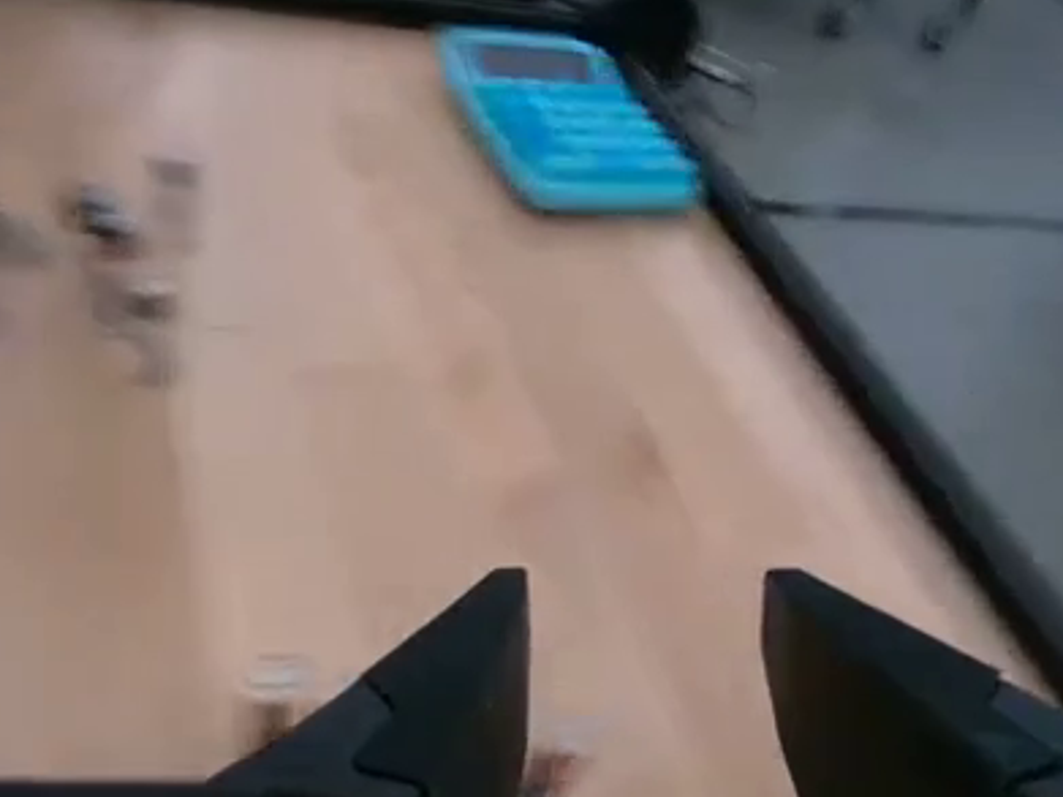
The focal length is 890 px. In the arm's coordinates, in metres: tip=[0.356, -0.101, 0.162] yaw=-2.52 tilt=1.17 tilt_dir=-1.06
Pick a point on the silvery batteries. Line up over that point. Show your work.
Silvery batteries: at (96, 238)
Where the gripper would land: below the picture
Gap right in the picture ≈ -0.148 m
Gap up in the picture ≈ 0.203 m
Picture right, in the arm's axes = (cos(yaw), sin(yaw)) = (cos(-2.52), sin(-2.52)) = (-0.813, -0.582)
Picture up, in the arm's axes = (-sin(yaw), cos(yaw)) = (0.582, -0.813)
Move = gap right × picture right + gap up × picture up = -0.148 × (-0.813, -0.582) + 0.203 × (0.582, -0.813) = (0.238, -0.079) m
Target = tip + move = (0.356, -0.101) + (0.238, -0.079) = (0.594, -0.180) m
Length of the move = √(0.238² + (-0.079)²) = 0.251 m
Already lined up (within 0.02 m)? 0.251 ≥ 0.02, so no
